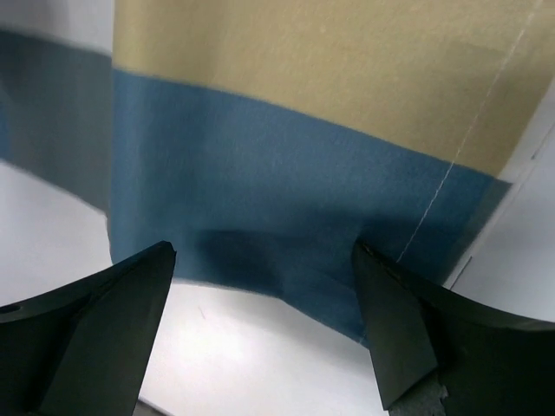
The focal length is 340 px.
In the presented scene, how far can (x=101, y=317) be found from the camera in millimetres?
89

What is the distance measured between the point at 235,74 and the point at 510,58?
0.096 meters

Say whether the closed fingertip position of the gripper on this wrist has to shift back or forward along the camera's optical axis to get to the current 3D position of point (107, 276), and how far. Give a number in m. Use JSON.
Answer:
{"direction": "back", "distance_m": 0.049}

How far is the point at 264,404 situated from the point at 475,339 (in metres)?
0.197

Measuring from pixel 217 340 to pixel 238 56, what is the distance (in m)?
0.170

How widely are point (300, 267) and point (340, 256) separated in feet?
0.068

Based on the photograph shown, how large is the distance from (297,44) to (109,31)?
0.339 feet

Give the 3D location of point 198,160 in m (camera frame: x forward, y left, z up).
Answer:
(0.162, 0.038, 0.025)

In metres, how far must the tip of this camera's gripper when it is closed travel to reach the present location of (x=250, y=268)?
0.029

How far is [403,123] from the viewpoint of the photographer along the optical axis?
0.119m

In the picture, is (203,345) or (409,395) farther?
(203,345)

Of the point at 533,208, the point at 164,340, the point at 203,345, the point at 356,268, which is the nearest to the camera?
the point at 533,208

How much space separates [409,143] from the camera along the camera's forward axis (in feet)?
0.397

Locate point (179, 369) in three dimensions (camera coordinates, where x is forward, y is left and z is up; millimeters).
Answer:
(258, 75, -119)

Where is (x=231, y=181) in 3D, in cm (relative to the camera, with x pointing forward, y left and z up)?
(15.8, 2.2, 1.5)

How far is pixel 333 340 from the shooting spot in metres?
0.174

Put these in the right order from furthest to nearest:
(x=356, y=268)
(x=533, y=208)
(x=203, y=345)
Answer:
(x=203, y=345) > (x=356, y=268) > (x=533, y=208)

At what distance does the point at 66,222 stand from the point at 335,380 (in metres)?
0.221

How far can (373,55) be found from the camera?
0.116m

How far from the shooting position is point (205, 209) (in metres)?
0.170

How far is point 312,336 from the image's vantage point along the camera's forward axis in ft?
0.590

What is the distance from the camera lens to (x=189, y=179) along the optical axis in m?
0.167

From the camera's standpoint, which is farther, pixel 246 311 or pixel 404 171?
pixel 246 311

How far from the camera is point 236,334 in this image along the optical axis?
209 millimetres

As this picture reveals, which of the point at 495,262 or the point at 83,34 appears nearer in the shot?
the point at 495,262

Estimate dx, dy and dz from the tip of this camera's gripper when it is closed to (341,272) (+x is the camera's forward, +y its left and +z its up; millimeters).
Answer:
(2, -35, -10)

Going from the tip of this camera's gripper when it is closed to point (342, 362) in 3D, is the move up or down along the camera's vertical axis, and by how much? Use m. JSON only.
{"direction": "down", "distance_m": 0.062}
